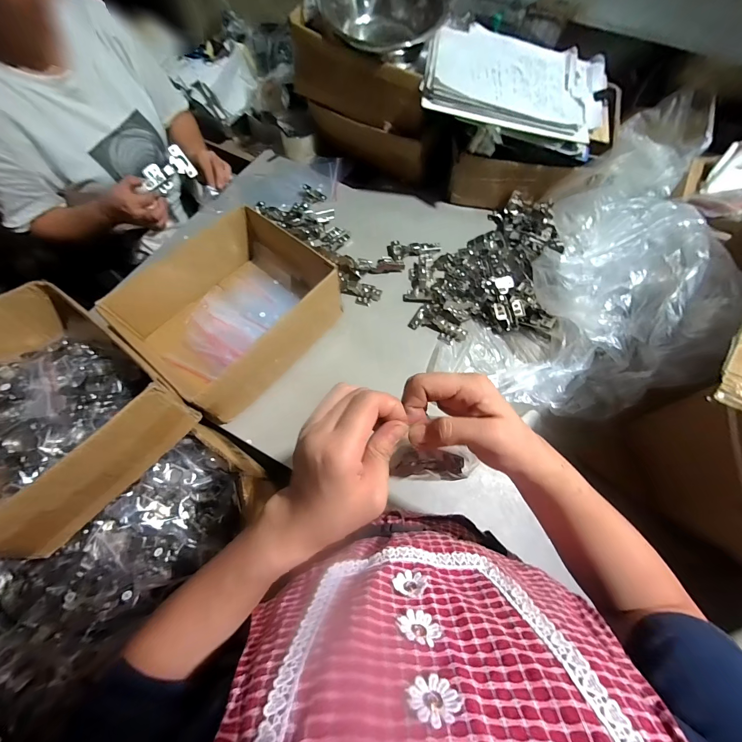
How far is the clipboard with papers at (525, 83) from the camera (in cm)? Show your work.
Edge pixels: (426, 63), (604, 112)
Actual size ≈ 37.1 cm
Size in the image = √((604 − 426)² + (112 − 63)²) = 185 px
Focal length ≈ 320 px
Depth = focal length × actual size ÷ size in the image = 320 × 37.1 ÷ 185 = 64.2 cm
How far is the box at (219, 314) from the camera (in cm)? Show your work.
Edge pixels: (164, 379), (307, 245)
Actual size ≈ 35.5 cm
Size in the image = √((307 − 164)² + (379 − 245)²) = 196 px
Depth = focal length × actual size ÷ size in the image = 320 × 35.5 ÷ 196 = 58.0 cm
